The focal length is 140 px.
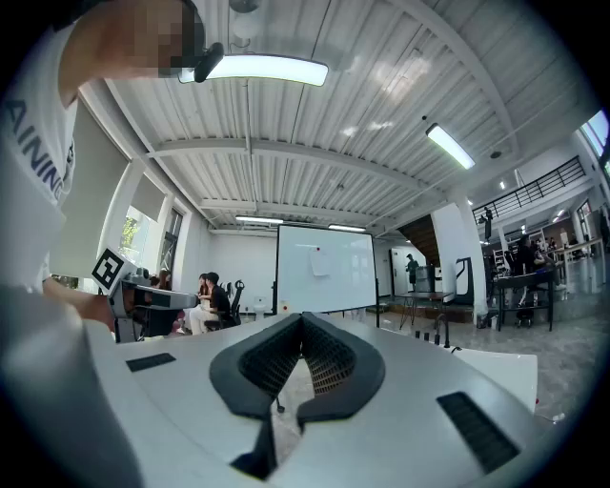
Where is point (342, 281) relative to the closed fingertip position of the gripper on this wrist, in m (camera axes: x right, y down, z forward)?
(0.447, 0.387, 1.405)

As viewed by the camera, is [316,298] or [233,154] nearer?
[316,298]

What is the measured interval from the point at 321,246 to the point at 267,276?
316.7 cm

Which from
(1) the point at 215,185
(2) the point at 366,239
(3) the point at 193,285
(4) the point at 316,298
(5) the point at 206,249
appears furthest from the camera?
(5) the point at 206,249

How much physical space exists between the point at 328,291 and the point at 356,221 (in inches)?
137.48

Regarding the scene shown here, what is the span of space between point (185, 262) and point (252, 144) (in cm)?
288.6

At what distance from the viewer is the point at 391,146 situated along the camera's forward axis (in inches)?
65.67

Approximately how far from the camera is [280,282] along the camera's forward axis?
1.32m

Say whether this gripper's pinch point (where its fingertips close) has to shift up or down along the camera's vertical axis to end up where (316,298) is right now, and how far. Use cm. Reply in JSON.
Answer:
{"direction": "down", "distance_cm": 52.0}

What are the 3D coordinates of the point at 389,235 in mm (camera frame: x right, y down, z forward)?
(3217, -202, 4865)

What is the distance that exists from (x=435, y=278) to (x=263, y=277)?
17.290 feet

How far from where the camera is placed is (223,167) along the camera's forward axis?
2099 mm

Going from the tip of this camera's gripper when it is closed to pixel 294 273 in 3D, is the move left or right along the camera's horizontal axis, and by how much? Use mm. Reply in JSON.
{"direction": "left", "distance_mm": 64}

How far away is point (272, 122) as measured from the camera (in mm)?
1432

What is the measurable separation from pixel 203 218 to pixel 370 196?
4370mm

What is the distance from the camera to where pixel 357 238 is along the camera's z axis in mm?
1721

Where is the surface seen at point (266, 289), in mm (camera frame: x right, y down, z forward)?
(-1076, 1437, 4138)

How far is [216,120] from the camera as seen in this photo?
50.03 inches

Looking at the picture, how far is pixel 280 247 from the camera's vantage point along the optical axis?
1404mm

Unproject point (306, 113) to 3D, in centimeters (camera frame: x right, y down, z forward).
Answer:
(4.7, -146.3, 133.8)

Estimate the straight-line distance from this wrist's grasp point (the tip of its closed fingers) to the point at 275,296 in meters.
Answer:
1.28

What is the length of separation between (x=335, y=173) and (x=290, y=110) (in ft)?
4.42

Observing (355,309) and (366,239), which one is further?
(366,239)

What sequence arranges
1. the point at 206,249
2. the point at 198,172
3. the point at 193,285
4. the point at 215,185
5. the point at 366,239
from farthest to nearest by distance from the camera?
the point at 206,249
the point at 193,285
the point at 215,185
the point at 198,172
the point at 366,239

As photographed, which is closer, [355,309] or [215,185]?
[355,309]

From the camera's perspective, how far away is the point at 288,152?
1.71 meters

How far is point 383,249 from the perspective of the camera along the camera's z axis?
206.61 inches
